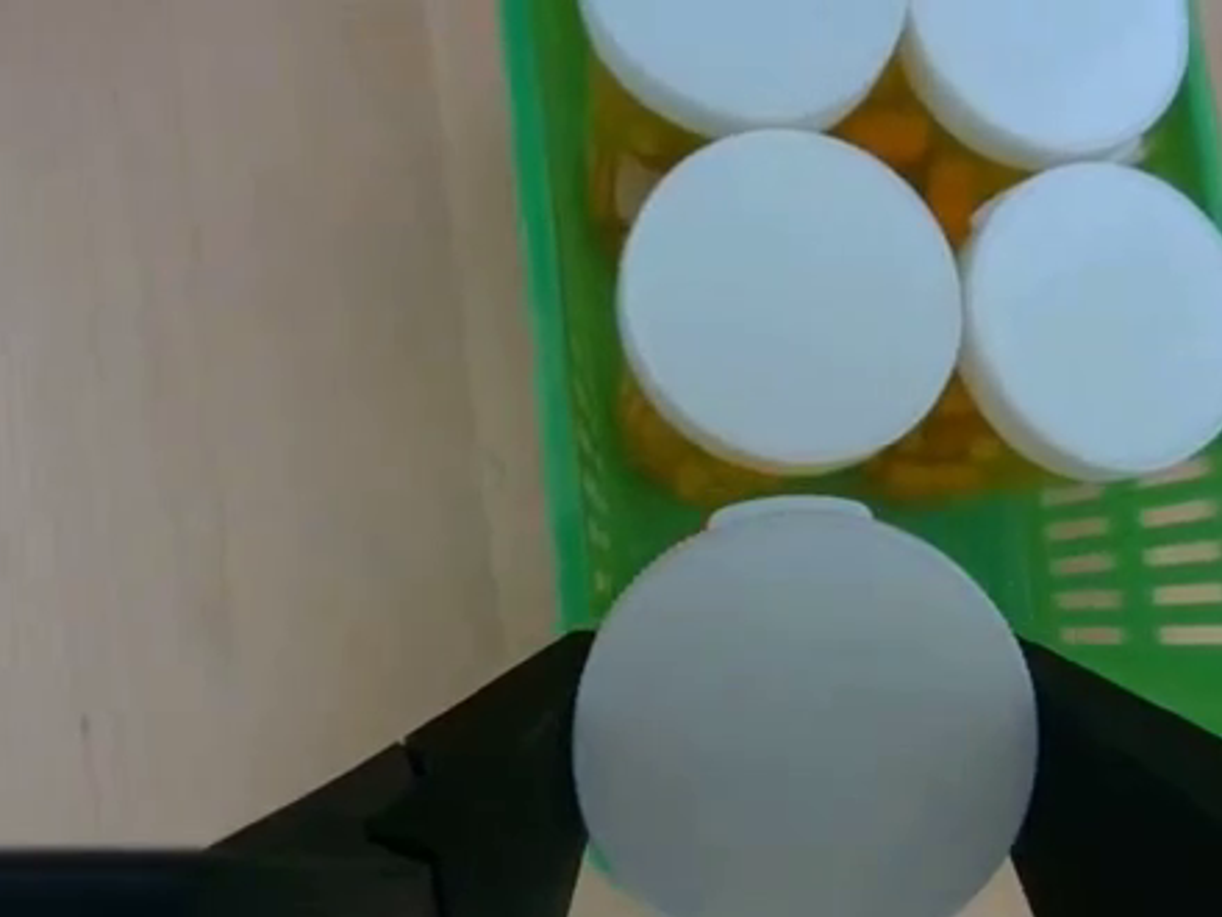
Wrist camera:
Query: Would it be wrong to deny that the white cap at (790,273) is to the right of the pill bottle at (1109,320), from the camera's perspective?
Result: no
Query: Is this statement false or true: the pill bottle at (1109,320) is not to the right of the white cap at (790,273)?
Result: false
